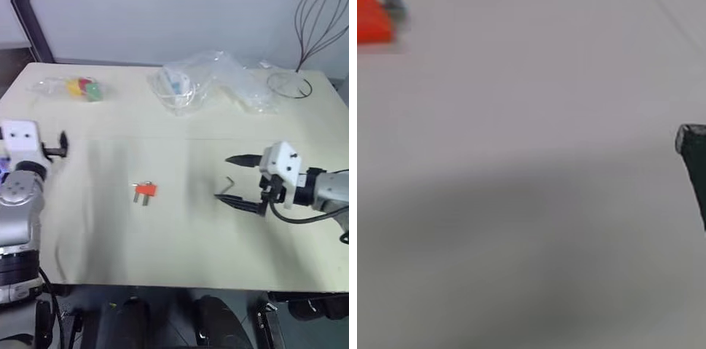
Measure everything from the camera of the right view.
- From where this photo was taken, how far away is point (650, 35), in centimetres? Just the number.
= 34.7
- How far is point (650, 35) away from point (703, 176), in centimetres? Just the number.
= 25.9
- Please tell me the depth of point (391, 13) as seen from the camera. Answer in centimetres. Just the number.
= 28.4
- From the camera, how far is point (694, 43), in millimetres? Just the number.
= 356
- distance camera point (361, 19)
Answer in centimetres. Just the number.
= 26.2
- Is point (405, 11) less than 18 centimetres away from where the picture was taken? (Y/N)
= N
